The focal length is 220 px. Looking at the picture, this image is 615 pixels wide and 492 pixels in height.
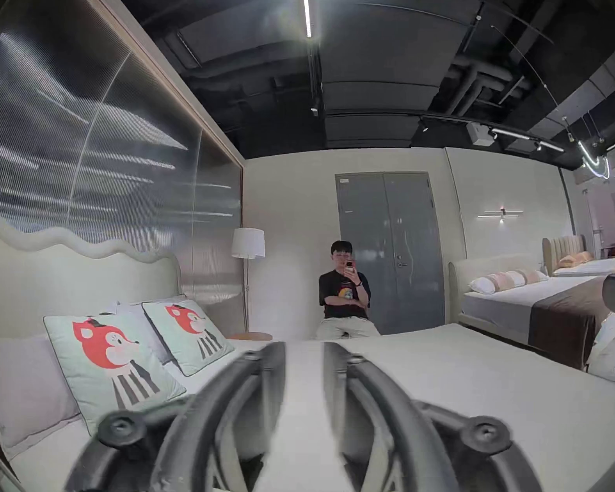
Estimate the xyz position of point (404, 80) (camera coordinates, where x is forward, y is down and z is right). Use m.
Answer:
(1.746, -1.726, 0.995)

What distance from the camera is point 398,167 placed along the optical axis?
3.014 meters

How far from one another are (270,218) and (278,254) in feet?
1.731

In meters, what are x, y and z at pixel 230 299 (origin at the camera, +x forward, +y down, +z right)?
(2.448, 0.617, -0.902)

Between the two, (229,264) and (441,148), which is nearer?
(229,264)

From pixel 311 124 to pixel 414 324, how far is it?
338.9 centimetres

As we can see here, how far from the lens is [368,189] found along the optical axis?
301.4 cm

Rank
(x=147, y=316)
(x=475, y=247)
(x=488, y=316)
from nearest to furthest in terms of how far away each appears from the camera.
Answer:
1. (x=147, y=316)
2. (x=488, y=316)
3. (x=475, y=247)

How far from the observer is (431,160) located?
2977 mm

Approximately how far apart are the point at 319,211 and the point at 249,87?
2.219 metres

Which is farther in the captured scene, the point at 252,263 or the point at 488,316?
the point at 252,263

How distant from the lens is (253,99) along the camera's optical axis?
303.5 cm

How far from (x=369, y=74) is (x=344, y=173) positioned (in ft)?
4.945

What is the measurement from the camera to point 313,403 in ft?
1.945

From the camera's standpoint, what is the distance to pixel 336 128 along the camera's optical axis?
2685mm

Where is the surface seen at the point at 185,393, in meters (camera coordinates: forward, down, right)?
(0.612, 0.538, -0.448)

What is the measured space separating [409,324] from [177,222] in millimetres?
3010

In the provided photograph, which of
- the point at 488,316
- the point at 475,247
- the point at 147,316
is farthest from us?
the point at 475,247

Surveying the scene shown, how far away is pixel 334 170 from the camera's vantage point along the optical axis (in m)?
3.095

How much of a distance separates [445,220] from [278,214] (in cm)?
244.2

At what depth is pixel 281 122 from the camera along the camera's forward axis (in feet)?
10.882

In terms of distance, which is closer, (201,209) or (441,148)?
(201,209)

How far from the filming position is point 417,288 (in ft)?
9.144
